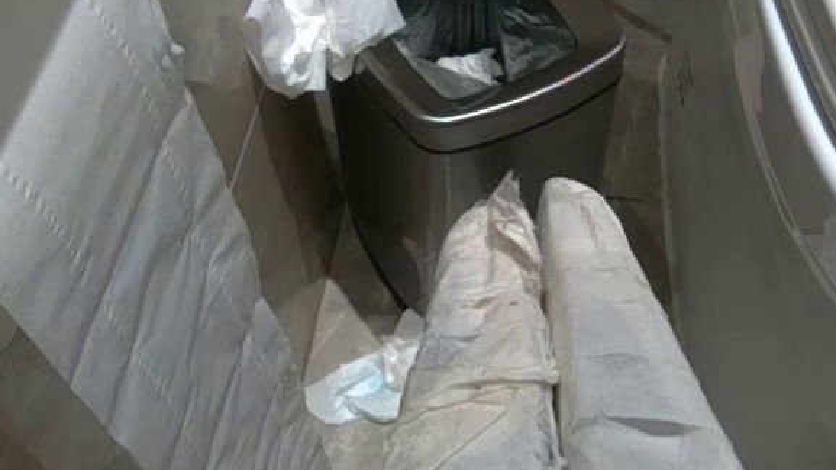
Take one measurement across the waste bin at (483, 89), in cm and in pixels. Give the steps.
Physical size ~ 23.7 cm
Endpoints: (334, 127), (621, 55)
Size in pixels = sqrt((621 - 334)**2 + (127 - 55)**2) = 296 px
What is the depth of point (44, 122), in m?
0.22
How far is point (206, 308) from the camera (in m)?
0.33
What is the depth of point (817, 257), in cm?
46.8
